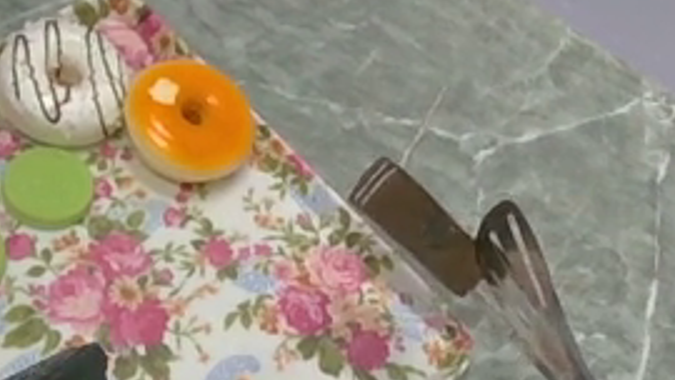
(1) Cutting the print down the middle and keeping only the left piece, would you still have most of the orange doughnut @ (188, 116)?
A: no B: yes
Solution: B
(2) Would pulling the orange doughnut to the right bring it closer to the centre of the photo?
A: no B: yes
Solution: B
